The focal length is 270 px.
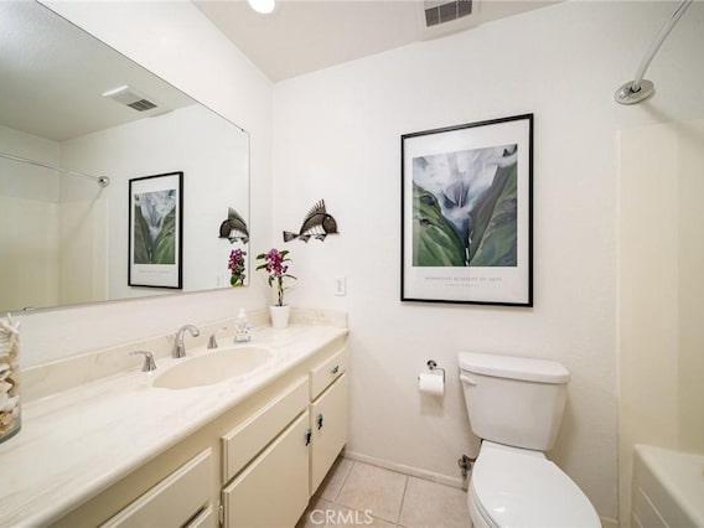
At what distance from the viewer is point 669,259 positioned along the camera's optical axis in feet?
3.85

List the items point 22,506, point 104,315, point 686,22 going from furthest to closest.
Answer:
point 686,22 > point 104,315 > point 22,506

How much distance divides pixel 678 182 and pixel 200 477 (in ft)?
6.69

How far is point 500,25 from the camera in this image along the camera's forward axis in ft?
4.49

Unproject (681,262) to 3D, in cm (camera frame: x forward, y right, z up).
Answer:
(116, 138, 1)

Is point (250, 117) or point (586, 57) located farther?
point (250, 117)

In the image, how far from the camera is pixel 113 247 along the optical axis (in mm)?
984

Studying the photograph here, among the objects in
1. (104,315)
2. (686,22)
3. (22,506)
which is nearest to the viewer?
(22,506)

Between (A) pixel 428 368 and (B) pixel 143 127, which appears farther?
(A) pixel 428 368

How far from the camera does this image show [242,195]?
156 cm

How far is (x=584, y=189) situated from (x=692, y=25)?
2.44ft

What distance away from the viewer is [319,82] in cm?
170

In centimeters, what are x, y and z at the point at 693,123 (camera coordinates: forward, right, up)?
(115, 141, 58)

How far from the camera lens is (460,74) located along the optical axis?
56.3 inches

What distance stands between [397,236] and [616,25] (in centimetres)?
133

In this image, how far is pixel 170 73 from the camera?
1160mm

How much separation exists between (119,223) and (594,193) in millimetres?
2034

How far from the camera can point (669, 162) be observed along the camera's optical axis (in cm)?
118

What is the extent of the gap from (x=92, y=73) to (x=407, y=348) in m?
1.81

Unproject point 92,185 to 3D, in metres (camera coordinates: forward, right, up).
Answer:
(0.92, -0.93, 0.28)

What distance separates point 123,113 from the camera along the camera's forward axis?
3.33ft

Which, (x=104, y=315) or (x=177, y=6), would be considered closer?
(x=104, y=315)

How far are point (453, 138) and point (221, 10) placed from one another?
4.30 ft
